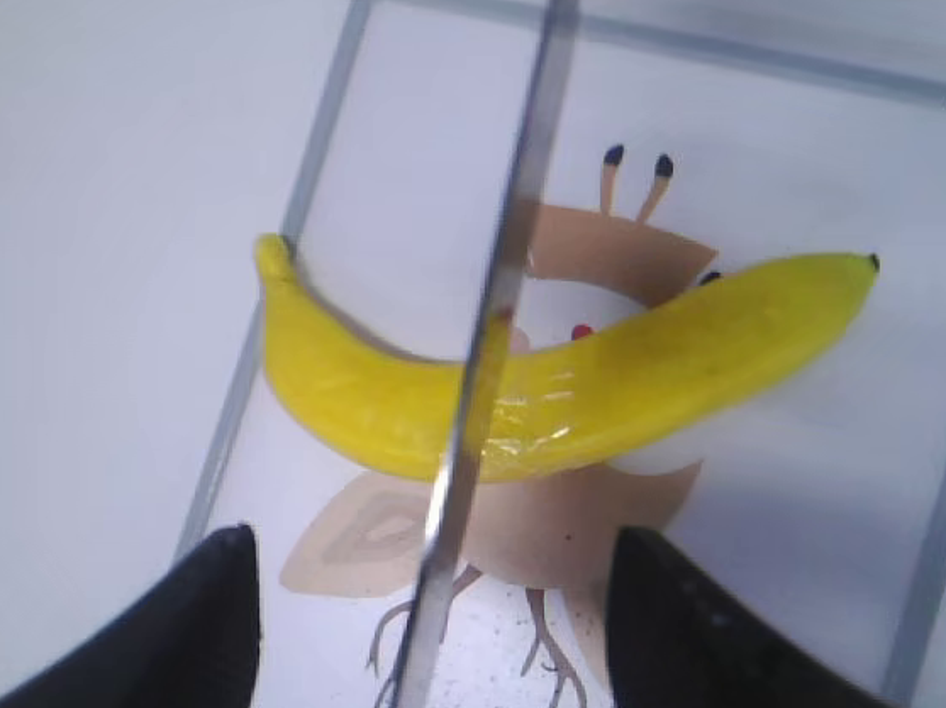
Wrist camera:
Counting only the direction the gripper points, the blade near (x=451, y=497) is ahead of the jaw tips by 0.129 m.
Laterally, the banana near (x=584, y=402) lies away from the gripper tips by 0.043 m to the right.
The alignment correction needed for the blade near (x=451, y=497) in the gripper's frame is 0.008 m to the right and 0.056 m down.
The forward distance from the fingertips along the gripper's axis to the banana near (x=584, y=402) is 0.112 m.
